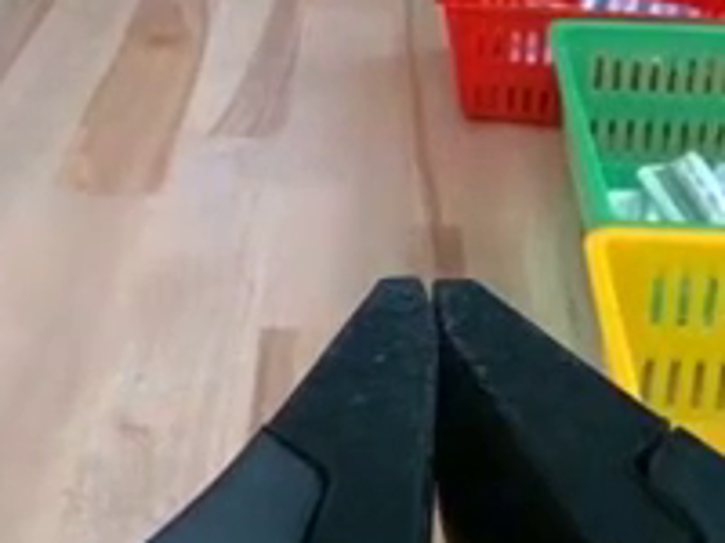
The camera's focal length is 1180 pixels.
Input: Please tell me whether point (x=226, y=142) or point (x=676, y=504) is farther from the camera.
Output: point (x=226, y=142)
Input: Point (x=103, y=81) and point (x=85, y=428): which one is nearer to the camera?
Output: point (x=85, y=428)
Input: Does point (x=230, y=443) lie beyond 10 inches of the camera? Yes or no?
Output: yes
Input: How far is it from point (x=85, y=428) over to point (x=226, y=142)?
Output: approx. 6.9 inches
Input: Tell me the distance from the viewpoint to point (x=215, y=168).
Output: approx. 18.1 inches
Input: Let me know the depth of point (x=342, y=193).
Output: approx. 17.5 inches
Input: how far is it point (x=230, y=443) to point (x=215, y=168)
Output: approx. 6.2 inches
